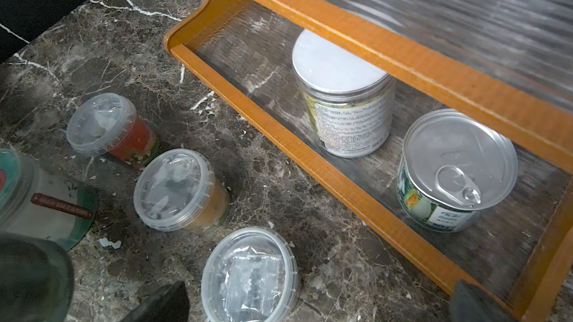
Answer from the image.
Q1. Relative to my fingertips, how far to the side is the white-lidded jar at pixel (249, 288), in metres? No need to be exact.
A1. My estimate is 0.05 metres left.

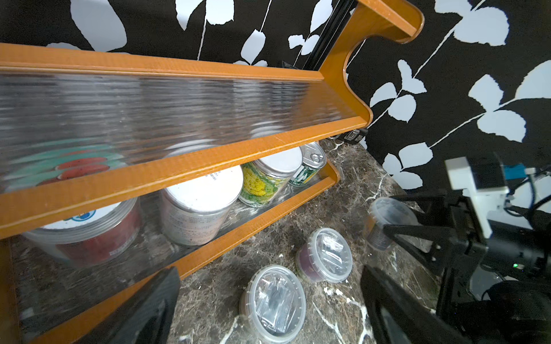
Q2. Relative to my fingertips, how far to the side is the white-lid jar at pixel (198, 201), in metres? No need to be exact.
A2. My estimate is 0.07 metres left.

